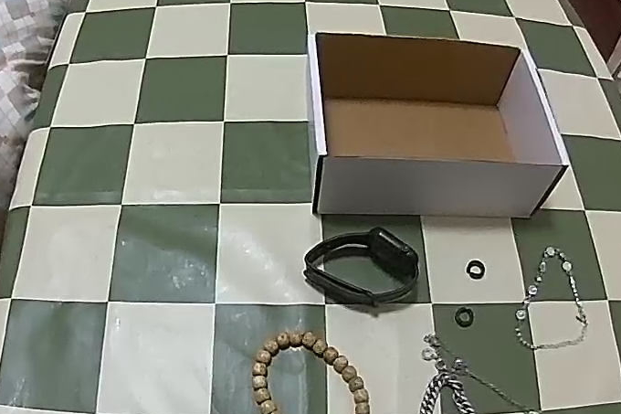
Operator: width of the black watch (inches)? No need to be exact. Tell me briefly.
Robot: 3 in
Operator: From where the camera stands, is the box or the black watch closer? Answer in a sentence.
Robot: The nearer one is the black watch.
Operator: Please give distance of the box at [438, 128] from the black watch at [387, 251]. (Unit: inches) No need to be exact. Answer in a sentence.
Robot: I get 6 in.
